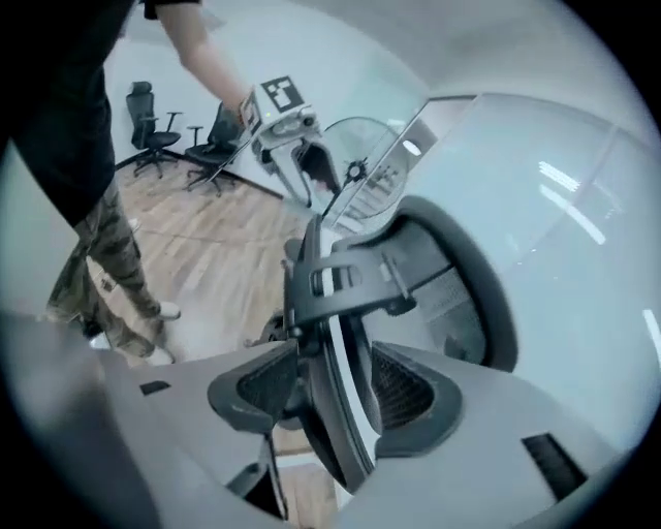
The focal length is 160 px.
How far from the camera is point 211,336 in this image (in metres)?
0.793

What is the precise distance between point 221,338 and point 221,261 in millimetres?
631

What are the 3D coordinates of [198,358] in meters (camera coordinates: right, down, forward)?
(-0.795, 0.556, 0.677)

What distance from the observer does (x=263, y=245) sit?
4.985 feet

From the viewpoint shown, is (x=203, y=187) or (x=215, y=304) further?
(x=203, y=187)

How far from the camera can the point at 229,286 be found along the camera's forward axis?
107.4cm

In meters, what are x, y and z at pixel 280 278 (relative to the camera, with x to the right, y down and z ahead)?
(-0.478, 0.125, 1.396)

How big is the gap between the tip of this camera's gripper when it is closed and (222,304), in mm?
1176

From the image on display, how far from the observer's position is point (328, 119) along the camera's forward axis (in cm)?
149.7

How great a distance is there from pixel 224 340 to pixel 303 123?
3.773ft

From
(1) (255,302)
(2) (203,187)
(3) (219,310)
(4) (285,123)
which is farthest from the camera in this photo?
(2) (203,187)

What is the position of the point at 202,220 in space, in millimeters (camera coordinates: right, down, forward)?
(-1276, -438, 1253)

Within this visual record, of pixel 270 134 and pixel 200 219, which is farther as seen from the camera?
pixel 200 219

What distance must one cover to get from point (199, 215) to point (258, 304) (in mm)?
1120

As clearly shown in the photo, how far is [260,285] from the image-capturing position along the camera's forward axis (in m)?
1.239

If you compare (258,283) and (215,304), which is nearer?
(215,304)

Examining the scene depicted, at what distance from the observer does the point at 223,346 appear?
802 mm

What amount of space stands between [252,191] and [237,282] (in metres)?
1.504

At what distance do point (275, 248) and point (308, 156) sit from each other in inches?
57.79

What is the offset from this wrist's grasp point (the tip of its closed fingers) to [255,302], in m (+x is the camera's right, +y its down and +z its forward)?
(-0.588, 0.237, 1.019)

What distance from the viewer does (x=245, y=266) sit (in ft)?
4.142

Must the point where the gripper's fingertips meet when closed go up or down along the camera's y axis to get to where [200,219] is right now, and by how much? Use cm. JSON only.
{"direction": "up", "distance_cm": 50.1}

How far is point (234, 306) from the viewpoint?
100.9cm

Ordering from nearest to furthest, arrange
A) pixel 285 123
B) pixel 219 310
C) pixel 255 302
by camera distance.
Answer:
1. pixel 285 123
2. pixel 219 310
3. pixel 255 302

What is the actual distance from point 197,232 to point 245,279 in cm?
65.3

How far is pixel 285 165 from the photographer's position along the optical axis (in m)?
0.202
